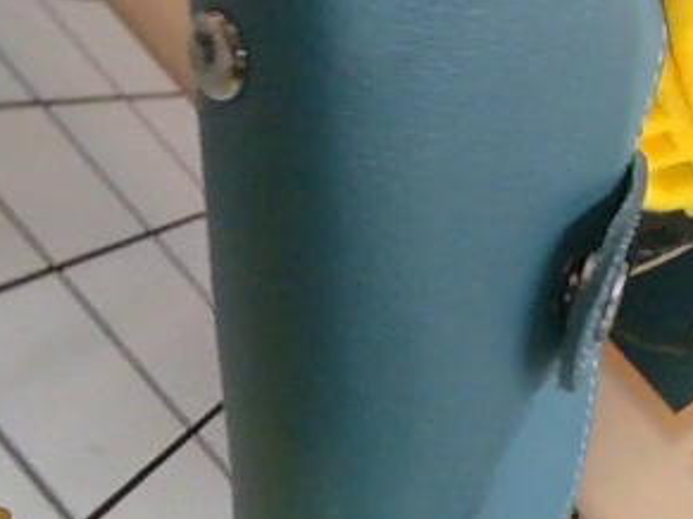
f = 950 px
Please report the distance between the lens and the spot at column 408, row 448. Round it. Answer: Somewhere near 9 cm.
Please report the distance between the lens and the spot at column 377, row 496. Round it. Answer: Somewhere near 9 cm.
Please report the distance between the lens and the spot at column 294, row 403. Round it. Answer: Somewhere near 8 cm.
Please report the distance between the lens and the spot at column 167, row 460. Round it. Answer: Somewhere near 41 cm.
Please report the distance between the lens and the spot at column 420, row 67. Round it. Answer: Somewhere near 7 cm.
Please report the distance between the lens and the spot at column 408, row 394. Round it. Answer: Somewhere near 9 cm.
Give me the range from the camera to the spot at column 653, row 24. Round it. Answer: Close to 11 cm.
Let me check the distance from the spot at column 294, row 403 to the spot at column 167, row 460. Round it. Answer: It's about 34 cm.
